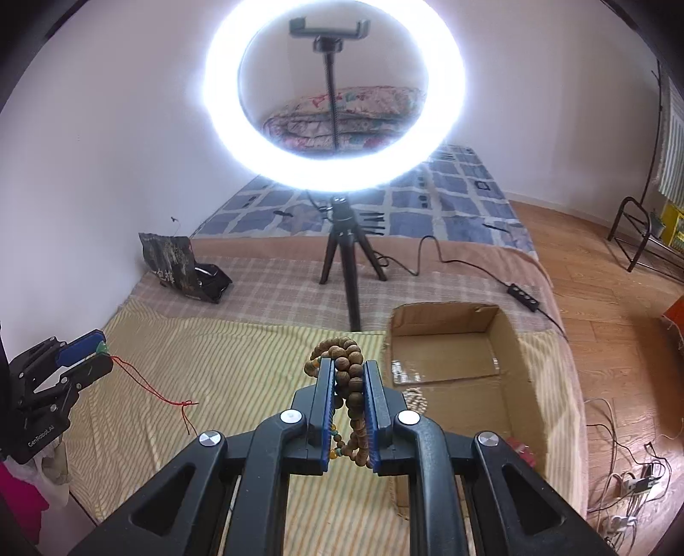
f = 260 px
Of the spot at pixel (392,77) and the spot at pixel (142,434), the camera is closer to the spot at pixel (142,434).
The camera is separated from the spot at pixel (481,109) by 104cm.
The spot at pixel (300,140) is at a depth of 97cm.
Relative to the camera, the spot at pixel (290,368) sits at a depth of 37cm.
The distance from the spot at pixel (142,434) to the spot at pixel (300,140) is 113cm.
